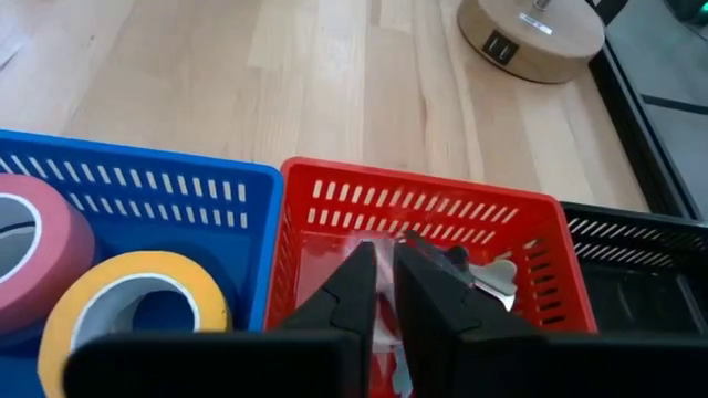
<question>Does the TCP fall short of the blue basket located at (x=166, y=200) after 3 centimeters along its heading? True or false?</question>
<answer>true</answer>
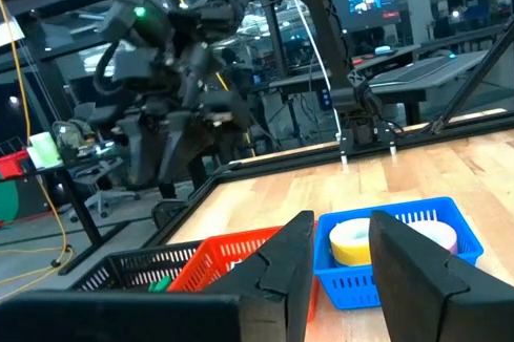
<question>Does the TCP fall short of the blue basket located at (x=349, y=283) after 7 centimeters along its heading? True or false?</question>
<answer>true</answer>
